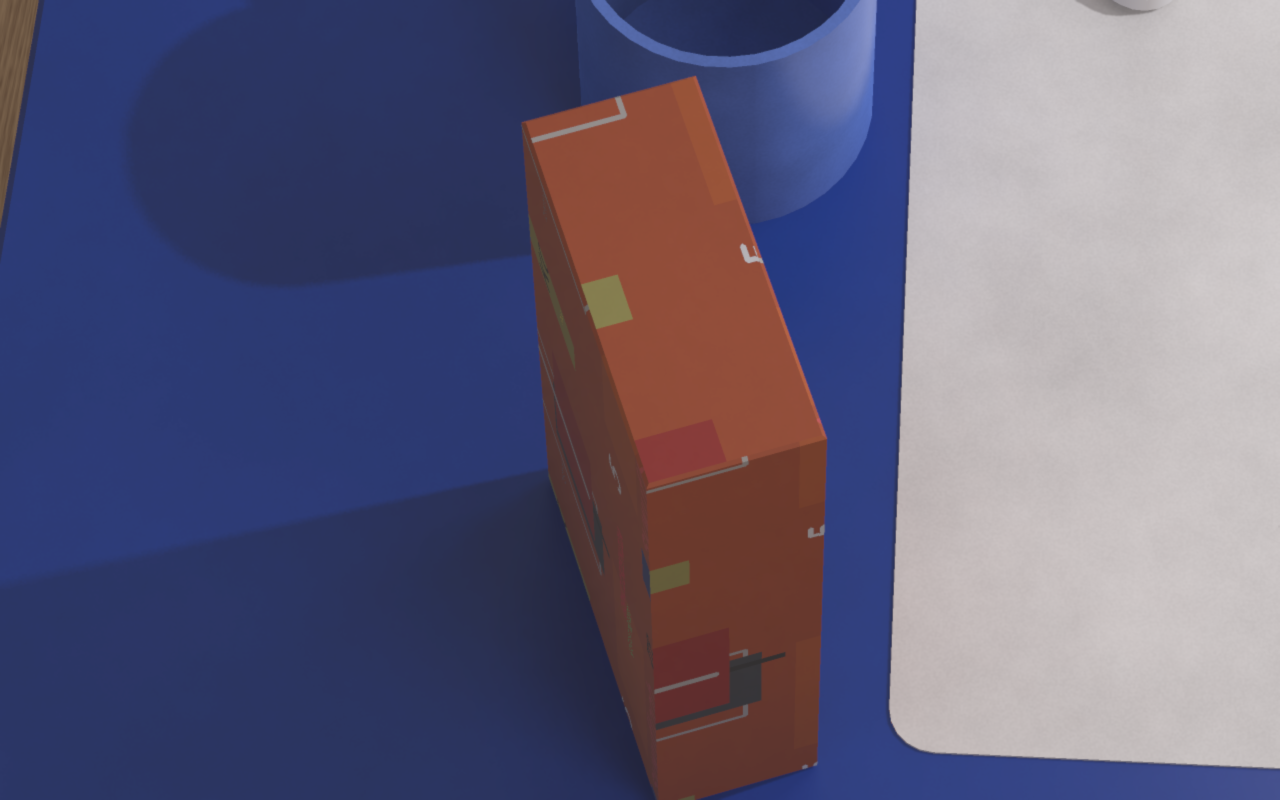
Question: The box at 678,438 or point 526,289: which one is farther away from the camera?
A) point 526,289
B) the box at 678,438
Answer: A

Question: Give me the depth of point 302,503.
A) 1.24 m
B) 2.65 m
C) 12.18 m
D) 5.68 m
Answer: A

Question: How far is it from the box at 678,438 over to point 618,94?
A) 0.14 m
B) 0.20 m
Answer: B

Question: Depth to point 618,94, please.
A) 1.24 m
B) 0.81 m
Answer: A

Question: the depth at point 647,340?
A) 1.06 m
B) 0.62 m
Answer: A

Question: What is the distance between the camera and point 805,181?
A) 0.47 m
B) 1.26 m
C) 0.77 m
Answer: B

